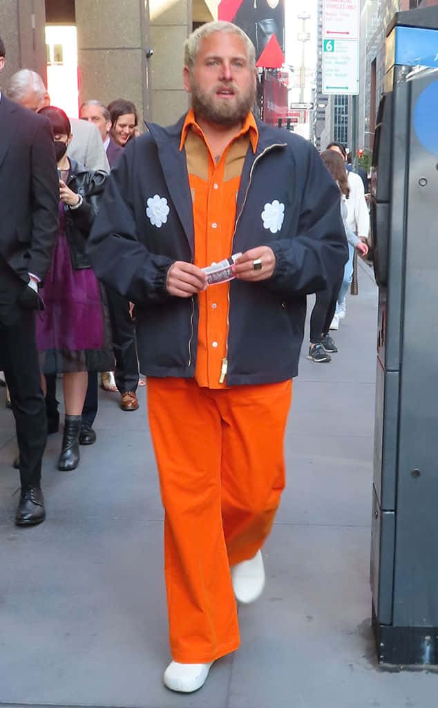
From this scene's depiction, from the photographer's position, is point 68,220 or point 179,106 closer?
point 68,220

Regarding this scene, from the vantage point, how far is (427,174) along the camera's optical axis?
295 centimetres

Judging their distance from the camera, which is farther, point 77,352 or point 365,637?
point 77,352

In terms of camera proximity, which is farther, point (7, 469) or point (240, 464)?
point (7, 469)

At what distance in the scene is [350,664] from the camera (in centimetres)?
327

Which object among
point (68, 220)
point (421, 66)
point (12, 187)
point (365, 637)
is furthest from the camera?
point (68, 220)

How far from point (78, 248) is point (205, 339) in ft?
8.40

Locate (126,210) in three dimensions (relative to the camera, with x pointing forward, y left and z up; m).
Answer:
(3.11, 0.29, 0.46)

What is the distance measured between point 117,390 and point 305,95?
2469 inches

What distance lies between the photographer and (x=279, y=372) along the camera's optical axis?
3.13 m

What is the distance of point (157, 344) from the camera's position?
310 cm

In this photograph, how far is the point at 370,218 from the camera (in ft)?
10.2

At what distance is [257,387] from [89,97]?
9.79m

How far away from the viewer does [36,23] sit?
26.1ft

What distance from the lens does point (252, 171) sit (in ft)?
9.93

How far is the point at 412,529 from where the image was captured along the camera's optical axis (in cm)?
315

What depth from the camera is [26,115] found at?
14.3ft

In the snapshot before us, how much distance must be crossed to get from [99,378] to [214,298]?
4.87 meters

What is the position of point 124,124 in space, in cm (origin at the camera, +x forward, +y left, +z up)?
(751, 73, 177)

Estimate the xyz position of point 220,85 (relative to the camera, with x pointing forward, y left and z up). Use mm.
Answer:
(2998, -3, 827)

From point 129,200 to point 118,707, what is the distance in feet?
5.23

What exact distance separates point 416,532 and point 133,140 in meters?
1.57

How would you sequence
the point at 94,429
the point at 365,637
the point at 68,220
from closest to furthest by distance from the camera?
the point at 365,637 → the point at 68,220 → the point at 94,429
